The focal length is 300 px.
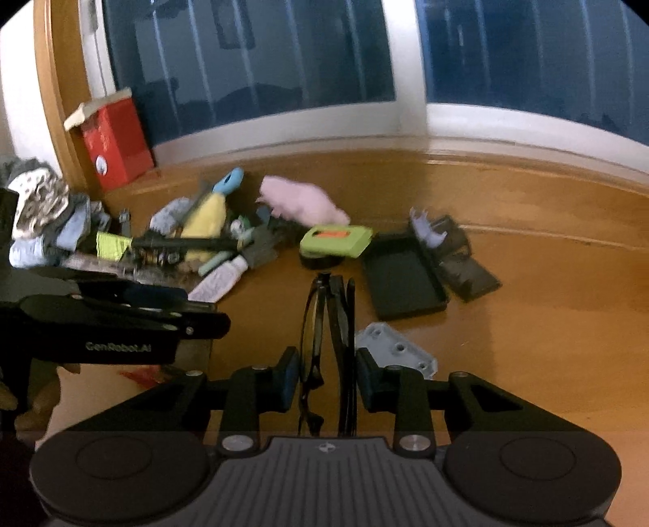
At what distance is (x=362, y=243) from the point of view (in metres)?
0.291

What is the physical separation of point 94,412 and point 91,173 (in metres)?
0.603

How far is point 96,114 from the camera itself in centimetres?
42.0

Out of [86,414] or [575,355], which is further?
[86,414]

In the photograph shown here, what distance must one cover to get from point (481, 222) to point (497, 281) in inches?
4.27

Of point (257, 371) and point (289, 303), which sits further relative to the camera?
point (289, 303)

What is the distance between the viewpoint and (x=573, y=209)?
27.4 centimetres

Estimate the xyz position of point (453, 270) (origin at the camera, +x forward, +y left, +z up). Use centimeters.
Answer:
(27.4, -12.0, 1.1)

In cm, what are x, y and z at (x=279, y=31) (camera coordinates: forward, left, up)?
(35.9, 7.9, 40.1)

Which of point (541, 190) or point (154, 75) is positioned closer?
point (541, 190)

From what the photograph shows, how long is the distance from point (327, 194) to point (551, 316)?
0.294m

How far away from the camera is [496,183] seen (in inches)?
11.70

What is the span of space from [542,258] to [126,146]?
755 mm

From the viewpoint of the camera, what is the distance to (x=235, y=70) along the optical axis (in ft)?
1.389

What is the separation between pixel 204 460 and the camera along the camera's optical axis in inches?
1.87

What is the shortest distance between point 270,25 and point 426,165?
13.93 inches

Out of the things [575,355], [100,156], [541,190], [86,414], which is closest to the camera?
[575,355]

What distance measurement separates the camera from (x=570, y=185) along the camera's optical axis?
0.260 metres

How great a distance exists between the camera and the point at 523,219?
30.9 centimetres

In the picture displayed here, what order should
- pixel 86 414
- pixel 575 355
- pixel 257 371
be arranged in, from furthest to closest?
pixel 86 414 > pixel 575 355 > pixel 257 371

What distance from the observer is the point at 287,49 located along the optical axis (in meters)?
0.378

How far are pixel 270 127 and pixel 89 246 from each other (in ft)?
1.456

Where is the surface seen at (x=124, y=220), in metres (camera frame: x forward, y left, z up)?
(0.403, 0.332, 0.099)
